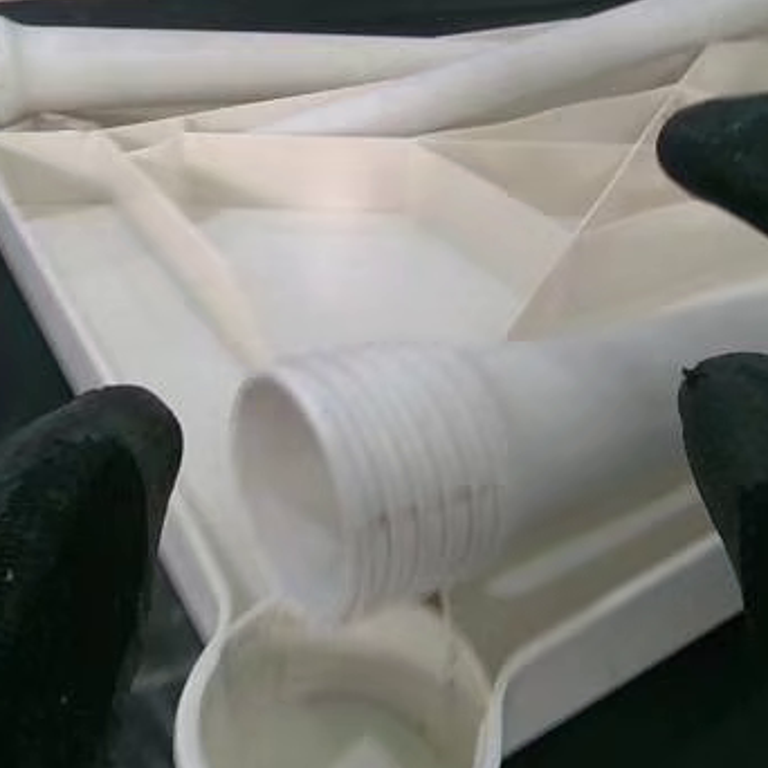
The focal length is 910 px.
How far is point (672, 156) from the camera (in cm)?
16.3
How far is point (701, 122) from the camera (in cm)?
15.8
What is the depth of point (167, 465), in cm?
9.6
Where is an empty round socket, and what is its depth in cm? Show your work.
Location: (331, 753)
Endpoints: (178, 724), (499, 724)
Span in the image = 499 - 178 = 321 px
True span ≈ 5.5 cm
Depth = focal length · true span / span in the image = 910 · 5.5 / 321 = 15.6 cm
